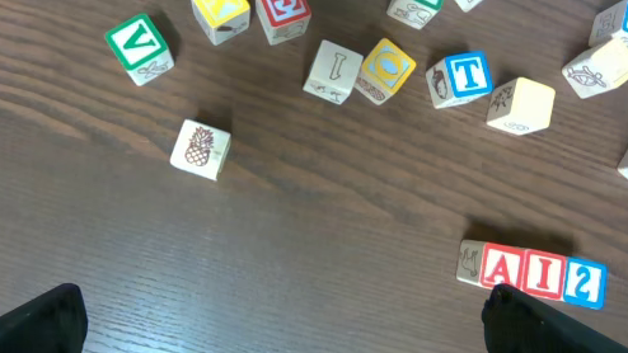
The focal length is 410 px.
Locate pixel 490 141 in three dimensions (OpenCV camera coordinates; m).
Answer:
(0.133, -0.027, 0.324)

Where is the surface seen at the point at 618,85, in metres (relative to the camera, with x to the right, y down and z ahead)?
(0.222, -0.067, 0.316)

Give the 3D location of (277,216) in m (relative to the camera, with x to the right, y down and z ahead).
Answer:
(-0.026, 0.028, 0.288)

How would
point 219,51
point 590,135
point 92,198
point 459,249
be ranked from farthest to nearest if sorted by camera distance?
point 590,135
point 459,249
point 219,51
point 92,198

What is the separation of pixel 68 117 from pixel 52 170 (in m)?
0.037

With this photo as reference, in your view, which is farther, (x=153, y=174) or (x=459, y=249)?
(x=459, y=249)

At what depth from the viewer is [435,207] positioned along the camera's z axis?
0.311 meters

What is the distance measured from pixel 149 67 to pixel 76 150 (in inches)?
2.96

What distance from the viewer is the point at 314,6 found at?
30.7 cm

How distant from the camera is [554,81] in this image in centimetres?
33.9

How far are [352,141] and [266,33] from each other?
101 millimetres

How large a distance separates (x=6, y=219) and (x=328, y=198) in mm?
215

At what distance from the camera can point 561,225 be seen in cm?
32.9

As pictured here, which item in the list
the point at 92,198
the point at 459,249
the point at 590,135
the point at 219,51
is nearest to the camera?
the point at 92,198

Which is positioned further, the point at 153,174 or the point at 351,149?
the point at 351,149

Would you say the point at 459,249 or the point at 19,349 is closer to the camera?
the point at 19,349

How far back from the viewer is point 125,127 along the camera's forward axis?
0.273 m

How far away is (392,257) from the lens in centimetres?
30.1

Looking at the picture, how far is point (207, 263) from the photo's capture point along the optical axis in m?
0.276

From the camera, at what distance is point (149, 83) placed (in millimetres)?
279

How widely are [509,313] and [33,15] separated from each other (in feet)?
1.073

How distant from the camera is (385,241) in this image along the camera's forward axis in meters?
0.301

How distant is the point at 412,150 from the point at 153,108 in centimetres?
18.9
